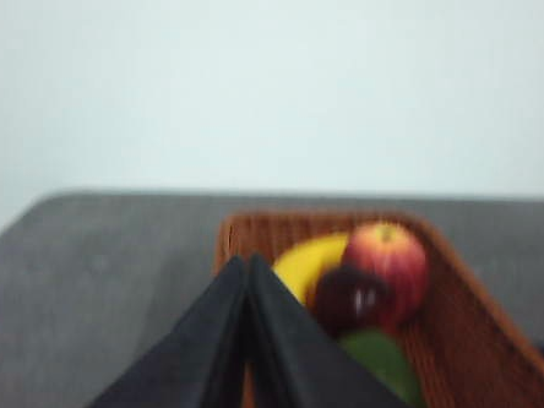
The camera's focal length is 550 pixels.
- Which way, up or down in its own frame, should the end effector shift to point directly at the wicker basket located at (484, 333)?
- Down
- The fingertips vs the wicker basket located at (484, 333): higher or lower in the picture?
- Higher
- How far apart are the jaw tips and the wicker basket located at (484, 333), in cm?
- 28.9 cm
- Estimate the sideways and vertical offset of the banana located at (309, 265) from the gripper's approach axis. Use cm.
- Right 4.5 cm, down 16.7 cm
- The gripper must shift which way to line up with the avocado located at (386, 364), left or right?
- Right
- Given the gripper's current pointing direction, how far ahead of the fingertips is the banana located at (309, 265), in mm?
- 256 mm
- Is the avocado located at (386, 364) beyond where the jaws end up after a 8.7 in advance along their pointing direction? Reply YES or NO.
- NO
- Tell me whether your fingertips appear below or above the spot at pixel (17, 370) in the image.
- Above
